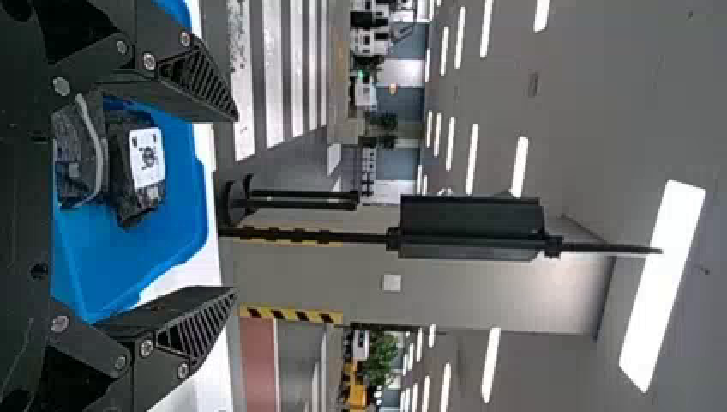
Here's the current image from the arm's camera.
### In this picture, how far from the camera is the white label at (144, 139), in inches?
17.0

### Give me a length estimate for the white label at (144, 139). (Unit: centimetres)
6.5

